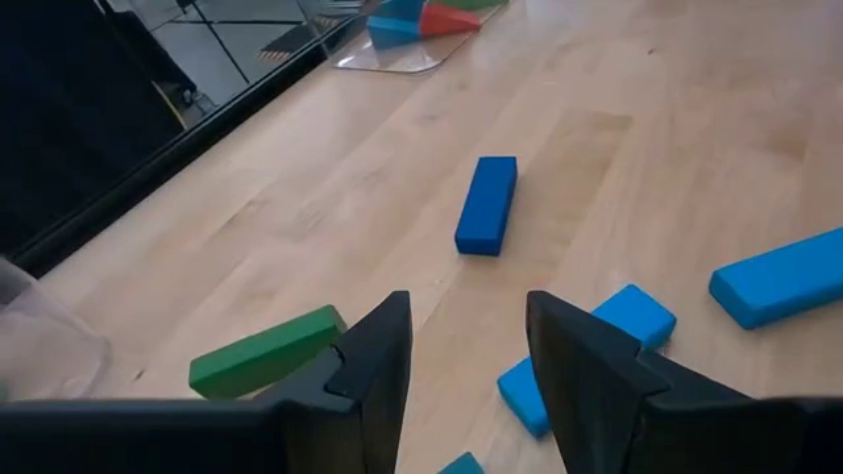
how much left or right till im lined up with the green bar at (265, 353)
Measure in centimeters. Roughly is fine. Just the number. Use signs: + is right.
-9
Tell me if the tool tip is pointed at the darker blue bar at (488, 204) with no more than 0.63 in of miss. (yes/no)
No.
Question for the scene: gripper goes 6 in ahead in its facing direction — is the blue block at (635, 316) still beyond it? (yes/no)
No.
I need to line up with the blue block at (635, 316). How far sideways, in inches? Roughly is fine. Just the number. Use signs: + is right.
+3
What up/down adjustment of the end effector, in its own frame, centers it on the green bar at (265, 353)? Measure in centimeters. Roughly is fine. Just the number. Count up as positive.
-6
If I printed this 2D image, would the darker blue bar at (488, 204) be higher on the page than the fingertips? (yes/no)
Yes.
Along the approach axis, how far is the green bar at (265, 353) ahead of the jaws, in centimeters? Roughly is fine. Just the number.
7
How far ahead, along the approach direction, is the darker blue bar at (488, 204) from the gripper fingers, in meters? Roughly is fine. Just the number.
0.14
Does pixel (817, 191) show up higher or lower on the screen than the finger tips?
Higher.
